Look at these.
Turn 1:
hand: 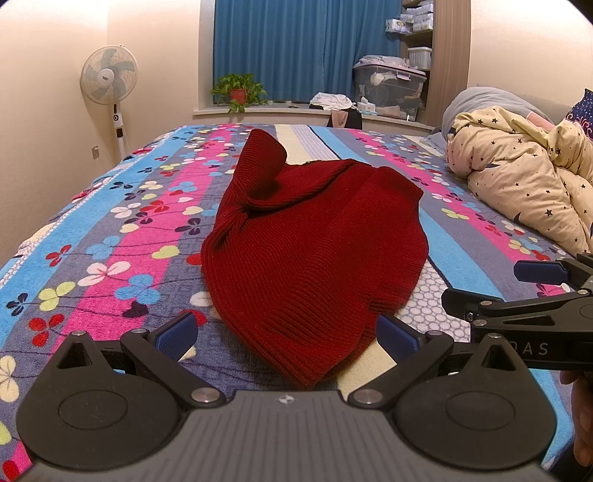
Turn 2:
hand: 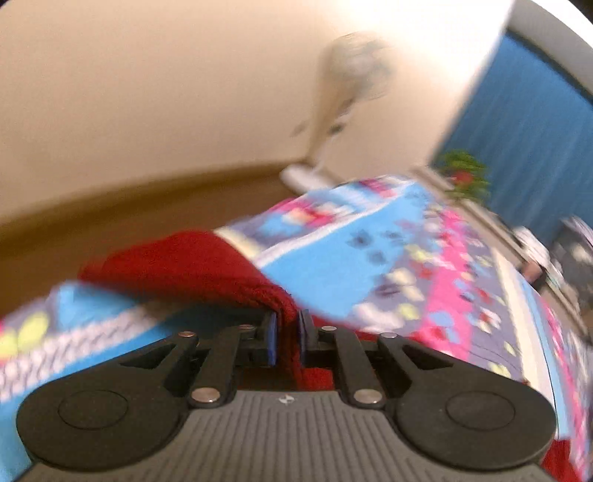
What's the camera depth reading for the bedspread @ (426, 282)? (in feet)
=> ~1.6 ft
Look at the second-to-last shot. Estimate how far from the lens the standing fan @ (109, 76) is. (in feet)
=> ~4.2 ft
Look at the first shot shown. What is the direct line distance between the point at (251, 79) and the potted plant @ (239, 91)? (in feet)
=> ~0.5 ft
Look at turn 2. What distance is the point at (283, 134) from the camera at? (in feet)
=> ~5.4 ft
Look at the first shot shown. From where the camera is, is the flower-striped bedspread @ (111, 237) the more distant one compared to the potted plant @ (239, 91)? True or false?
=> False
